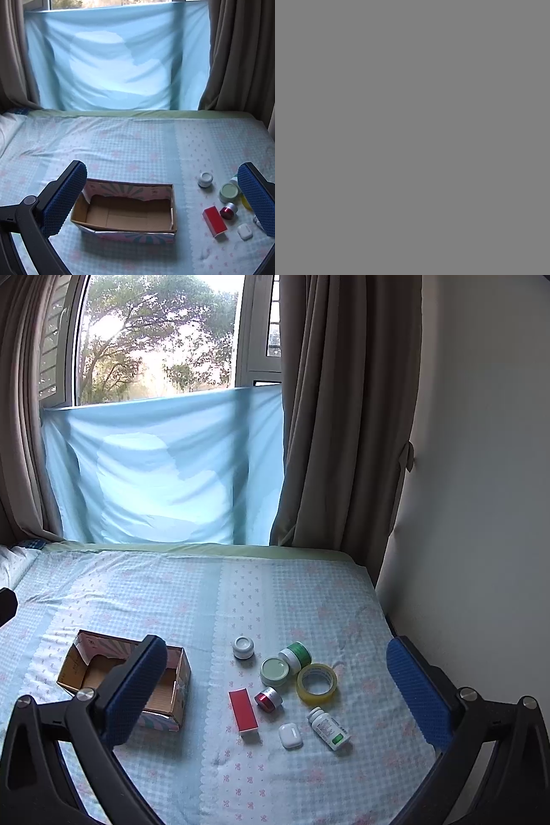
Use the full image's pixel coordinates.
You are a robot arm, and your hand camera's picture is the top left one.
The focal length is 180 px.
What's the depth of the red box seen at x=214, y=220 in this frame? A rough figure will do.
51 centimetres.
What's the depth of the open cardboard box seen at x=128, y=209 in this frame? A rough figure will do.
61 centimetres.
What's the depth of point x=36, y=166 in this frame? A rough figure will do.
78 centimetres.
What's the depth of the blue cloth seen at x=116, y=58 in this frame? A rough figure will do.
108 centimetres.
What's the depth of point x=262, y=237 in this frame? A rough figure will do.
43 centimetres.
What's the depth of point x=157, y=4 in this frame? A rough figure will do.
83 centimetres.
